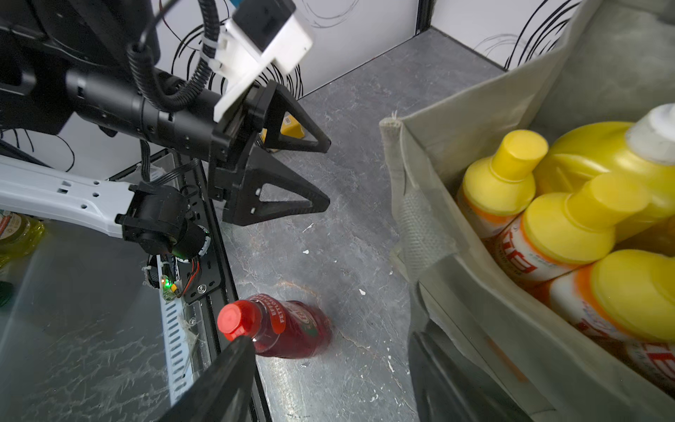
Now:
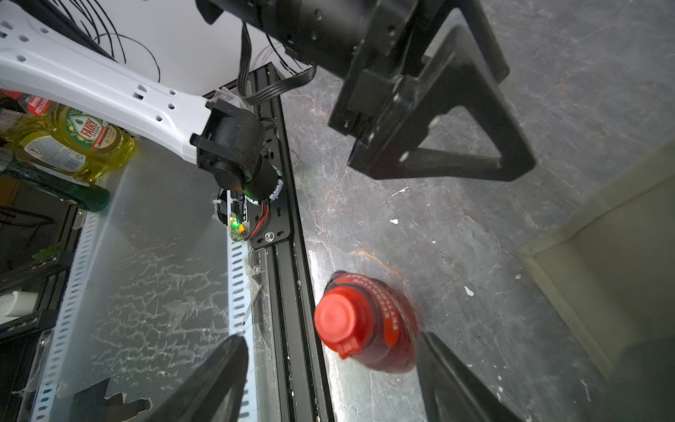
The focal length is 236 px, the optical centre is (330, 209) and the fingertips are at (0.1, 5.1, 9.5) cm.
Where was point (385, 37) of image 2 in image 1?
[220, 153]
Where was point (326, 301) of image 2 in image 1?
[225, 310]
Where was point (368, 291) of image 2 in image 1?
[260, 301]
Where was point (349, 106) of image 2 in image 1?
[216, 185]
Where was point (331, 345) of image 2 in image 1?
[229, 335]
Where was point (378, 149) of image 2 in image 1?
[235, 210]
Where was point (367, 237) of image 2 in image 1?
[287, 269]
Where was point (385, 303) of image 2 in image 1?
[273, 307]
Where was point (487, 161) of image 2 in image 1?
[306, 203]
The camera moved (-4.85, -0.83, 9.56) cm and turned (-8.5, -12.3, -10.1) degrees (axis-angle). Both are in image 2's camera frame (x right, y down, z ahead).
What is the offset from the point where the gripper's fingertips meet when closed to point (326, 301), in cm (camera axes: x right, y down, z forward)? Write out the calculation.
In image 1: (225, 310)
Lens distortion: small
Corrected for the turn = (225, 310) rotated by (8.5, 12.3, 10.1) degrees = (273, 252)
Shift in x = 273 - 326 = -53 px
Pixels from centre = 273 - 330 = -57 px
Depth = (focal length × move right - pixels from centre × move ahead) / shift = (236 × (-4.85) - (-57) × 9.56) / (-53) = (-1144.6 - (-544.92)) / (-53) = -599.68 / (-53) = 11.3 cm
Right of the camera ≈ -0.2 cm
Down from the camera ≈ 4.0 cm
Offset = (right, down, depth) - fingertips = (-0.2, 4.0, 11.3) - (0.1, 5.1, 9.5) = (-0.3, -1.1, 1.8) cm
Would closing now pinch that exact spot? no
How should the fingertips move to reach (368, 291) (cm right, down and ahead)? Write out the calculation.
In image 1: (260, 301)
Lens distortion: small
Corrected for the turn = (260, 301) rotated by (8.5, 12.3, 10.1) degrees = (303, 252)
Shift in x = 303 - 368 = -65 px
Pixels from centre = 303 - 330 = -27 px
Depth = (focal length × move right - pixels from centre × move ahead) / shift = (236 × (-4.85) - (-27) × 9.56) / (-65) = (-1144.6 - (-258.12)) / (-65) = -886.48 / (-65) = 13.6 cm
Right of the camera ≈ 2.2 cm
Down from the camera ≈ 4.4 cm
Offset = (right, down, depth) - fingertips = (2.2, 4.4, 13.6) - (0.1, 5.1, 9.5) = (2.1, -0.7, 4.1) cm
Would closing now pinch that exact spot? no
